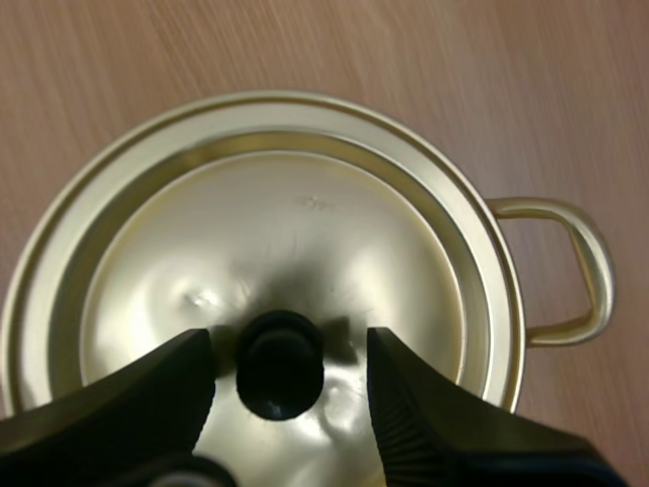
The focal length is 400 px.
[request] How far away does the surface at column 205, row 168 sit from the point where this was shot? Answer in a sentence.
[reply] That's 13.4 centimetres.
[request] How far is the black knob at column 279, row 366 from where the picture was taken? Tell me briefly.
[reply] Approximately 11.3 centimetres.
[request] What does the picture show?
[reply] A gripper's two dark fingers are on either side of the black knob on a gold-coloured pot lid, with the pot on a wood-grain surface.
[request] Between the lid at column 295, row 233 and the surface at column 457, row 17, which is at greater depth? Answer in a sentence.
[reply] The surface at column 457, row 17 is more distant.
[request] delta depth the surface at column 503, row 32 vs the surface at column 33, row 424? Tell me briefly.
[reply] Roughly 14.6 centimetres farther from the camera.
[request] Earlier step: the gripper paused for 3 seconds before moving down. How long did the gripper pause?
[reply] 3 seconds
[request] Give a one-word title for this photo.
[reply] Cookware
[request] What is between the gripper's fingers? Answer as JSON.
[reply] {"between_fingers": "black knob"}
